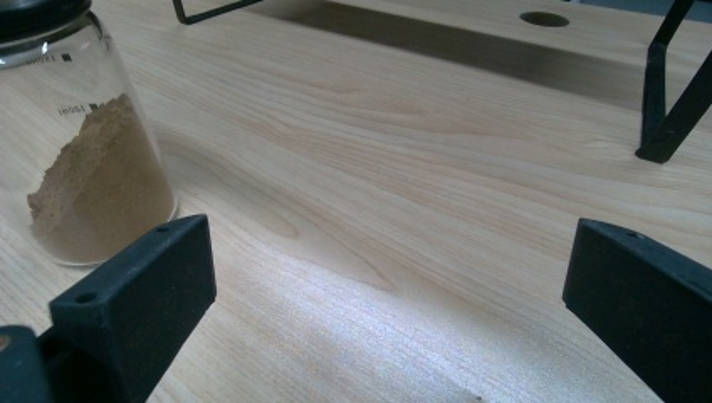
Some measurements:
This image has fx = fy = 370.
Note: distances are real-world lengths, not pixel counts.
Give an estimate of the distance between the spot at 445,286 and the spot at 640,128. Tell me briefly. Answer: About 0.182 m, straight-line.
distance from the spot at 212,37 to the spot at 551,59? Tell me briefly. Answer: About 0.307 m apart.
For this image, determine the depth of the spot at 613,150. Tell me briefly. Answer: Maybe 0.212 m.
Is the spot at 640,128 less than 0.36 m from the camera? Answer: Yes
Would you say the spot at 217,262 is behind the spot at 551,59, depth-wise, from the camera's view? Answer: No
The spot at 445,286 is how far from the camera? Answer in a sentence. Answer: That's 0.147 m.
Which is at less depth: the spot at 212,37 or the spot at 324,62? Answer in a sentence. Answer: Pretty sure it's the spot at 324,62.
